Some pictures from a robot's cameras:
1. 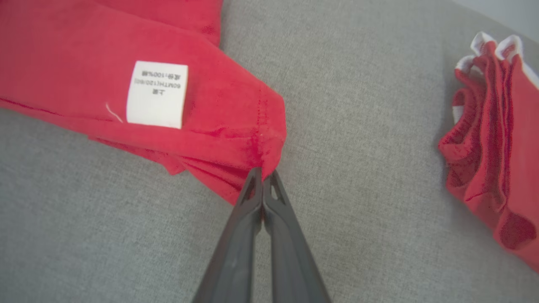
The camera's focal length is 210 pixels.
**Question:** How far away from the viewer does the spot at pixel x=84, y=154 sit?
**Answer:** Depth: 5.4 inches.

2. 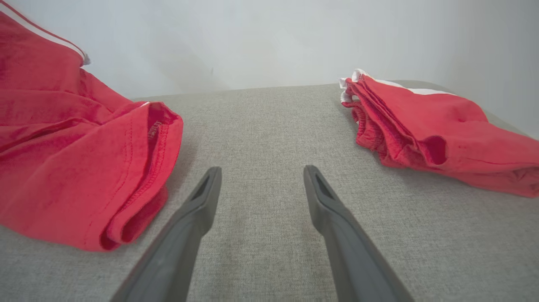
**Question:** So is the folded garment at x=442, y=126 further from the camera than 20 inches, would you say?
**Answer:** No.

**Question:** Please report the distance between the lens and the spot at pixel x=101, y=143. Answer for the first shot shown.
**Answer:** Maybe 5.5 inches.

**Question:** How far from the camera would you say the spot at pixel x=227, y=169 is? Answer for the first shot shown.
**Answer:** Maybe 5.3 inches.

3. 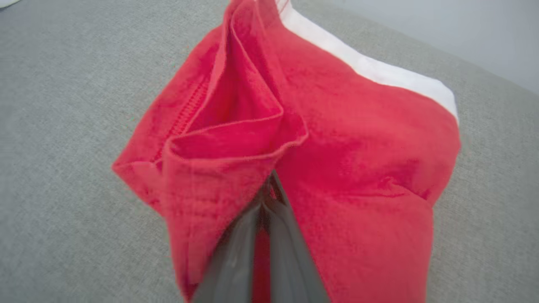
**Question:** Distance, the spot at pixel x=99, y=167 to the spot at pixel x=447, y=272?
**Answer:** The distance is about 8.3 inches.

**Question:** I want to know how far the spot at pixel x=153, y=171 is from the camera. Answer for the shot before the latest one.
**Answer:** Approximately 6.4 inches.

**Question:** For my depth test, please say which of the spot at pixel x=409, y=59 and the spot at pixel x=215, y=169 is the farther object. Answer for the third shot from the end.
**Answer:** I'd go with the spot at pixel x=409, y=59.

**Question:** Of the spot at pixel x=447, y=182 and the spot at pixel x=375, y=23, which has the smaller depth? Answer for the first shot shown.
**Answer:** The spot at pixel x=447, y=182 sits closer.

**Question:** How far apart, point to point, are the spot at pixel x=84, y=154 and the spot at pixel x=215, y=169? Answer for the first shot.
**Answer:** Just about 3.7 inches.

